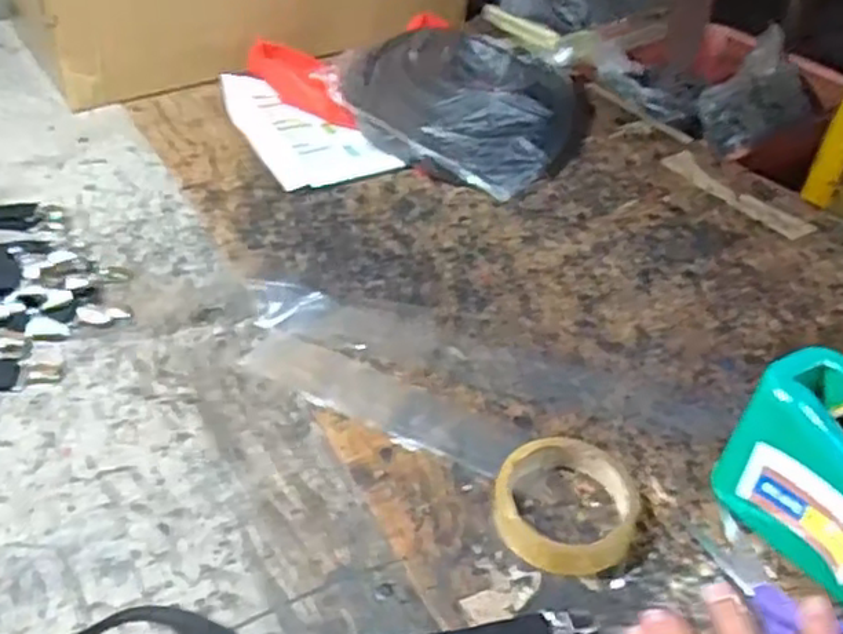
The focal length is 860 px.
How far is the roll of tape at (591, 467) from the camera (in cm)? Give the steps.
Endpoints: (491, 506), (642, 506)
Actual size ≈ 9.9 cm
Apparent size = 642 − 491 = 151 px
Distance from the camera = focal length × actual size / apparent size = 860 × 9.9 / 151 = 56.4 cm
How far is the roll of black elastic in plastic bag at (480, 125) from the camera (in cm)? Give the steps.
Endpoints: (350, 59), (576, 153)
Actual size ≈ 27.5 cm
Apparent size = √((576 − 350)² + (153 − 59)²) = 245 px
Distance from the camera = focal length × actual size / apparent size = 860 × 27.5 / 245 = 96.5 cm
